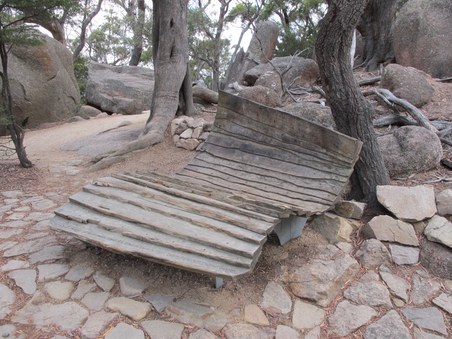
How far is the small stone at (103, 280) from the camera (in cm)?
235.5
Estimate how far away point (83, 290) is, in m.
2.27
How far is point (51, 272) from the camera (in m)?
2.47
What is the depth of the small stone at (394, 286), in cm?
245.7
